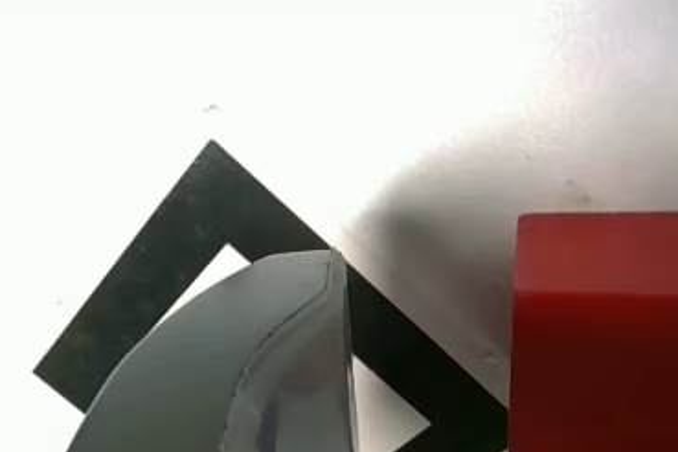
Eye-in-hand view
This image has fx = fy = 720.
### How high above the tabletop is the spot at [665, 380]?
The spot at [665, 380] is 4.3 centimeters above the tabletop.

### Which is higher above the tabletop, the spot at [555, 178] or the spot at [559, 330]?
Of the spot at [555, 178] and the spot at [559, 330], the spot at [559, 330] is higher.

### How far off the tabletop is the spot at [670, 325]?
Measured up from the tabletop, the spot at [670, 325] is at 4.2 centimeters.

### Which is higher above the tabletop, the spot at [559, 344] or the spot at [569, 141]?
The one that's higher is the spot at [559, 344].

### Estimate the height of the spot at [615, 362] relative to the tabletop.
Measured up from the tabletop, the spot at [615, 362] is at 4.2 centimeters.

